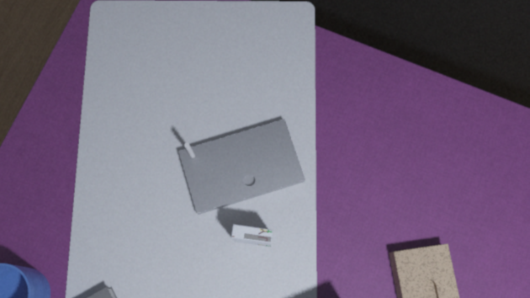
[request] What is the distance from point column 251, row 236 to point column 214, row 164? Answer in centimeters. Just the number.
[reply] 11.2
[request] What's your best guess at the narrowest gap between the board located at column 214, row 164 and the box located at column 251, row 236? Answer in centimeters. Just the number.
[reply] 3.1
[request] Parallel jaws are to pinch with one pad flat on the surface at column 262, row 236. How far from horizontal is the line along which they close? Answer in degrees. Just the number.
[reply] 89
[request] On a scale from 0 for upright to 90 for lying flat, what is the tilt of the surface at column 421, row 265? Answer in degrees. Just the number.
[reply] 90
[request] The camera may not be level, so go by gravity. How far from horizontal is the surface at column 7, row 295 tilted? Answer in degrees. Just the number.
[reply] 0
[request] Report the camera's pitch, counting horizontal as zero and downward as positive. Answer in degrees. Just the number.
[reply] 74
